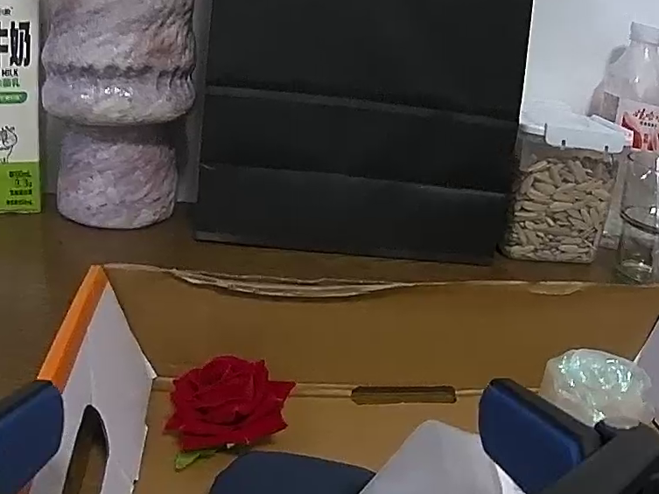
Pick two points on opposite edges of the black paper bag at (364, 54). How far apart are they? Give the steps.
True span ≈ 25.3 cm
Opposite edges: (209, 39), (524, 71)
Apparent span = √((524 − 209)² + (71 − 39)²) = 317 px
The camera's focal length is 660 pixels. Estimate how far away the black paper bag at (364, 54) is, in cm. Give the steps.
Depth = focal length × true span / apparent span = 660 × 25.3 / 317 = 52.7 cm
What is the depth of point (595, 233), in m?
0.544
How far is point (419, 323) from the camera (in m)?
0.334
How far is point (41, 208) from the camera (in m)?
0.578
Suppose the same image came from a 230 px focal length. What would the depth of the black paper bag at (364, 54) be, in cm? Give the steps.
Depth = focal length × true span / apparent span = 230 × 25.3 / 317 = 18.4 cm
